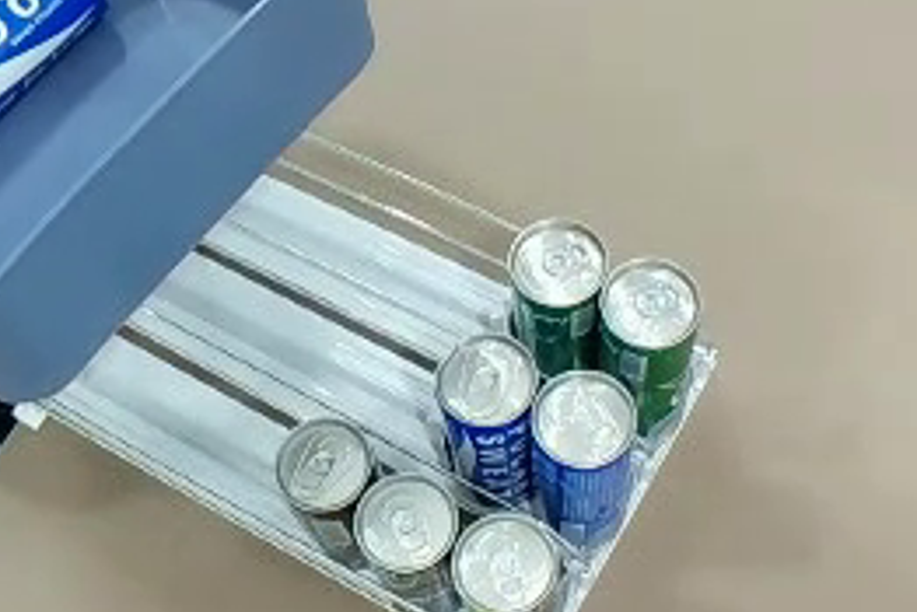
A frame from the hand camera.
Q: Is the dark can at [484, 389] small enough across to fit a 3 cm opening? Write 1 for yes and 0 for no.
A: 0
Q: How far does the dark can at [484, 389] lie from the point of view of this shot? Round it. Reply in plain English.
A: Roughly 62 cm from the viewpoint.
